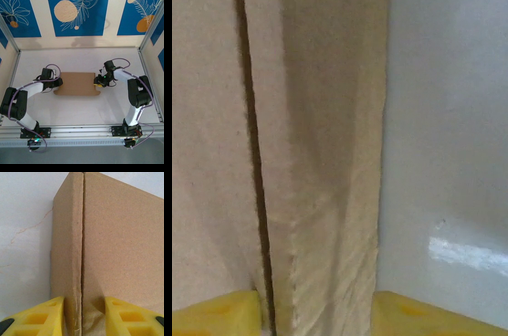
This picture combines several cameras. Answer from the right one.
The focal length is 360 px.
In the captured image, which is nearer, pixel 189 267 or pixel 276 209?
pixel 276 209

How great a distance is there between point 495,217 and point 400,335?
0.05 meters

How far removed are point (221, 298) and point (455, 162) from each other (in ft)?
0.23

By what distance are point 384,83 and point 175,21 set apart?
0.06 meters

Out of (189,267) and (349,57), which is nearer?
(349,57)

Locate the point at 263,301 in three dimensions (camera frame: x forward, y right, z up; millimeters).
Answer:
(89, -19, -34)

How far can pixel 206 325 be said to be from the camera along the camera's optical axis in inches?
2.69

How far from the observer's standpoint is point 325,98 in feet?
0.26

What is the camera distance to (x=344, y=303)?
0.11 meters

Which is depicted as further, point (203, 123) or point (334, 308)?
point (334, 308)

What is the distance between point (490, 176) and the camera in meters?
0.10

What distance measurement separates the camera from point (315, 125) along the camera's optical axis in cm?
7.6

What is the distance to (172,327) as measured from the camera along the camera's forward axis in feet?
0.22

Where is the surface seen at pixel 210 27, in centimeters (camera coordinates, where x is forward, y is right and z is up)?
(6.7, -2.5, 2.7)

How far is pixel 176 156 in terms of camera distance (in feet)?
0.29

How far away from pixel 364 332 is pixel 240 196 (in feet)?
0.26

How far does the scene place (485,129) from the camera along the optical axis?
0.10 meters

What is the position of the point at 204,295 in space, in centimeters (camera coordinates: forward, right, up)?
(11.0, -4.3, -4.1)

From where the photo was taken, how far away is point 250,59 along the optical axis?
0.07 metres

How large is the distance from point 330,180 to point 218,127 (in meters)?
0.03

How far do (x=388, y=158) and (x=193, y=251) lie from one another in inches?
2.58
